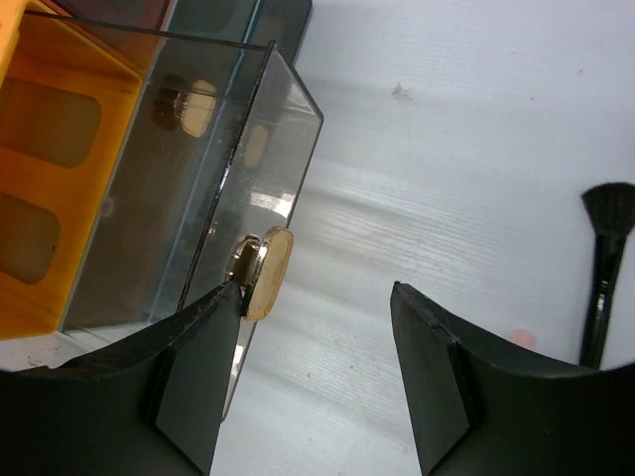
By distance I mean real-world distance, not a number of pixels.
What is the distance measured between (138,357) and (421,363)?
0.07 meters

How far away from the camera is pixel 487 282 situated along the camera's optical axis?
30.9 centimetres

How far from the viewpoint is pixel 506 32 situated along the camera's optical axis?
328 millimetres

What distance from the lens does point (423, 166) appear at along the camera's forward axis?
13.23 inches

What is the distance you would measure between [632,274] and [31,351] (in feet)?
1.29

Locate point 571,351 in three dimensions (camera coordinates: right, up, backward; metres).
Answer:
(0.190, -0.085, -0.284)

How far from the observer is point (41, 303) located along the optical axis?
0.23 metres

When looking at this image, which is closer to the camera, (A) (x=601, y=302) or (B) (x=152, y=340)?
(B) (x=152, y=340)

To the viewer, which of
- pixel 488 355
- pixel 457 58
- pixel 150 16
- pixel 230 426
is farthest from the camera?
pixel 230 426

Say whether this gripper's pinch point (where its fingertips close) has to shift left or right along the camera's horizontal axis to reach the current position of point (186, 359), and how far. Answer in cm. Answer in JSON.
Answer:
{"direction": "left", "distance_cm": 3.0}

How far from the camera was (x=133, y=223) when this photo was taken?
256mm

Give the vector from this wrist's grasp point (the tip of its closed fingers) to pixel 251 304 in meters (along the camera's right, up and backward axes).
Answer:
(-0.024, -0.006, -0.003)

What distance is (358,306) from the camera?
338 millimetres

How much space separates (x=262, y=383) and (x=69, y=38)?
29.5 centimetres

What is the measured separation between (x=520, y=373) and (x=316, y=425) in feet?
1.03

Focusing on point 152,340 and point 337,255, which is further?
point 337,255

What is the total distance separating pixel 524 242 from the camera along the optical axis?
11.96 inches

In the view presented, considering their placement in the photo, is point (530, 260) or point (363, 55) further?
point (363, 55)

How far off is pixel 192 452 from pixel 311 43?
1.250 ft

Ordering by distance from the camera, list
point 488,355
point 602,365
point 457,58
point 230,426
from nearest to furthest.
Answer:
point 488,355
point 602,365
point 457,58
point 230,426

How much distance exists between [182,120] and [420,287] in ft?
0.73

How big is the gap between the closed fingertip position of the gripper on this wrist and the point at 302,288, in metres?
0.21

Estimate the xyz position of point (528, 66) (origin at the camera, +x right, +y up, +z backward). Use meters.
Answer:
(0.177, 0.140, -0.319)

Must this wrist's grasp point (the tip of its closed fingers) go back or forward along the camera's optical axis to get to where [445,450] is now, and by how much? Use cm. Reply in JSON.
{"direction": "back", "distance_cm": 6.2}

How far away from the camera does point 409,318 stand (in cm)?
12.1

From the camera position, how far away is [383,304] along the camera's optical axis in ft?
1.09

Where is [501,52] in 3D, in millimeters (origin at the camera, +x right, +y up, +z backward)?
(159, 156, -328)
